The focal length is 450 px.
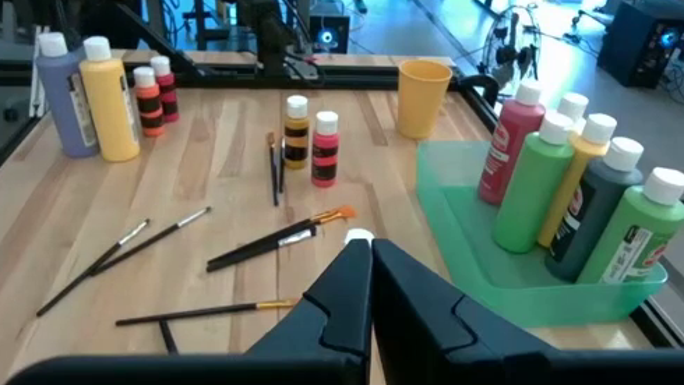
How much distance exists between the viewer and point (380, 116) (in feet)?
2.539

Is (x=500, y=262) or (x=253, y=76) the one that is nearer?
(x=500, y=262)

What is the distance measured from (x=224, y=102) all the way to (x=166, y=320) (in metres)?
0.460

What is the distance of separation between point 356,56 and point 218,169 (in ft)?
1.528

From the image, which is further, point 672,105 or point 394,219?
point 672,105

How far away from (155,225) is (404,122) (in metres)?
0.398

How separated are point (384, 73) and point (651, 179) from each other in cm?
57.6

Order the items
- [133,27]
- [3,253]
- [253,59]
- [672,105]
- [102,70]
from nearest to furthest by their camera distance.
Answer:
[3,253] < [102,70] < [133,27] < [253,59] < [672,105]

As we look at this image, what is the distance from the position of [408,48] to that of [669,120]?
5.574ft

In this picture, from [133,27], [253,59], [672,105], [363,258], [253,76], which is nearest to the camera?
[363,258]

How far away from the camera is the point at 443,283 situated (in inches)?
3.16

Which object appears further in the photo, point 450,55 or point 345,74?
point 450,55

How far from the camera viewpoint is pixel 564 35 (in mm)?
3720

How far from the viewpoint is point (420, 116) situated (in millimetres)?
692

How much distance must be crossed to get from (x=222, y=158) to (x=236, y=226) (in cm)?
15.2

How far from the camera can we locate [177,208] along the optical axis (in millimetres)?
540

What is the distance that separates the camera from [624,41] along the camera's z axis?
3.076m

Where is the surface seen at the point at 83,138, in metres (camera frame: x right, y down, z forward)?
(-0.352, -0.073, 0.601)

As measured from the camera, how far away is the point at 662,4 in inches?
117.77

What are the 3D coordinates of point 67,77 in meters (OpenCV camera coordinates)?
(-0.347, -0.145, 0.556)

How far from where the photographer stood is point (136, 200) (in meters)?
0.548

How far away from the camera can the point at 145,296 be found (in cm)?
43.1

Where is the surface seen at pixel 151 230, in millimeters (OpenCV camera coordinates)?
(-215, 43, 505)
